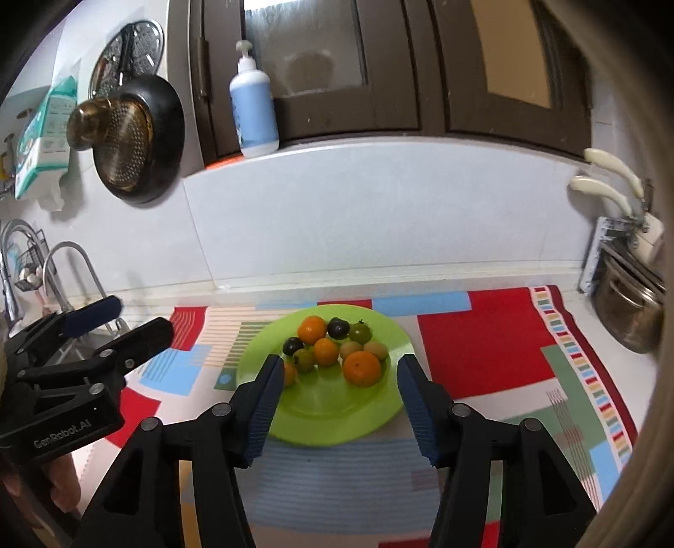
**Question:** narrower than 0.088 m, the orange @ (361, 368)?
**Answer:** Yes.

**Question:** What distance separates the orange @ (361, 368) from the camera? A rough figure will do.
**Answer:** 27 cm.

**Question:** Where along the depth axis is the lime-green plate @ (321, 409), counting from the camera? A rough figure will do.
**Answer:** 26 cm.

